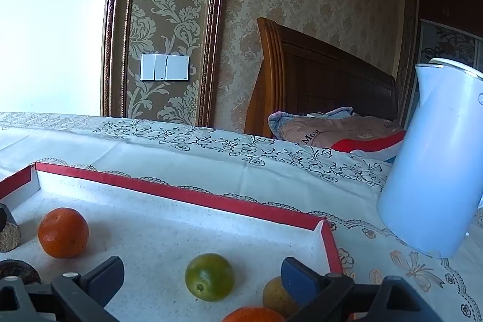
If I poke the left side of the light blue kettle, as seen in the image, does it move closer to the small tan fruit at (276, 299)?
no
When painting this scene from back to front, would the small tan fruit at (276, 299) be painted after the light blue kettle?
yes
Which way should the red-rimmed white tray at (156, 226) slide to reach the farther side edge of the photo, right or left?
right
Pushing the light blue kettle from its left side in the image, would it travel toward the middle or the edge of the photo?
the edge
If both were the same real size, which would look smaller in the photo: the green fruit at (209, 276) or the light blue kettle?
the light blue kettle
